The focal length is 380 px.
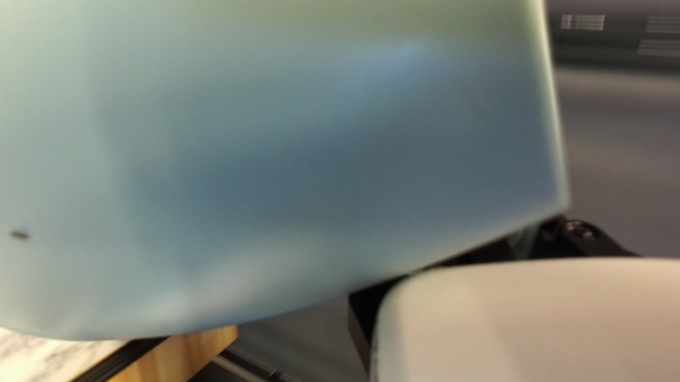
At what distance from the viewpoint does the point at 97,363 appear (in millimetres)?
497

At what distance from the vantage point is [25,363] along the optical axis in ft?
1.378

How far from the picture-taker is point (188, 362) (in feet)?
2.138

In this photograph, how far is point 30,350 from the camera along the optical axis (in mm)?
422

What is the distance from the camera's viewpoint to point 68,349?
1.511ft

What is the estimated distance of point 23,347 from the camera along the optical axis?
0.415m
